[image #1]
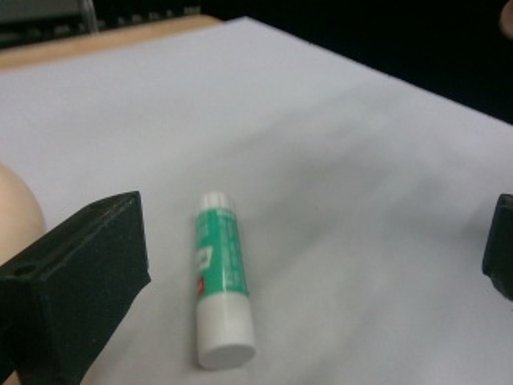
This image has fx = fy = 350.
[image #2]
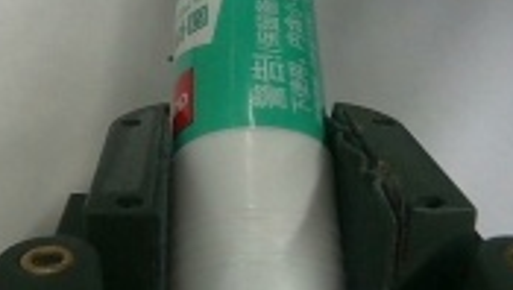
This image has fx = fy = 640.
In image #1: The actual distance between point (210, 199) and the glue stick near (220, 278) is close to 0.056 metres.
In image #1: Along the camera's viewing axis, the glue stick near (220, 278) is 0.171 metres out.
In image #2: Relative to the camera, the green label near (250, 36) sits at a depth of 0.088 metres.
